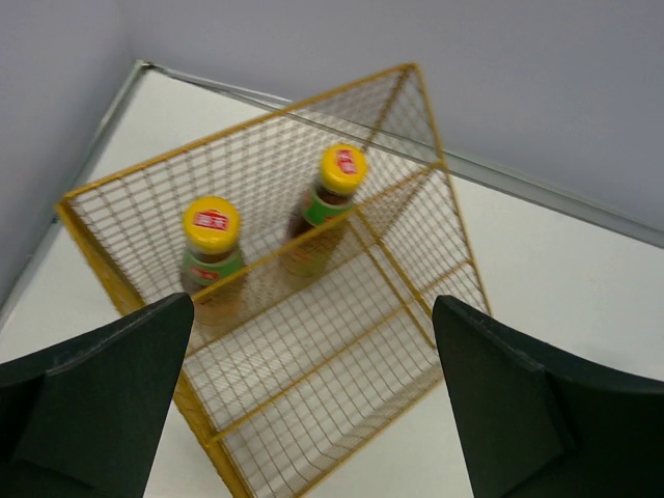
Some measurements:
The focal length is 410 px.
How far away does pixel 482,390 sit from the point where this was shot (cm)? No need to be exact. around 10 centimeters
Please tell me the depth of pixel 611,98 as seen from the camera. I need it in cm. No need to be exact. around 48 centimeters
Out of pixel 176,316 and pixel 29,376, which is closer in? pixel 29,376
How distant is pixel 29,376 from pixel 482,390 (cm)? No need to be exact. around 10 centimeters
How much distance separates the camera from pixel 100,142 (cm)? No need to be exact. around 49 centimeters
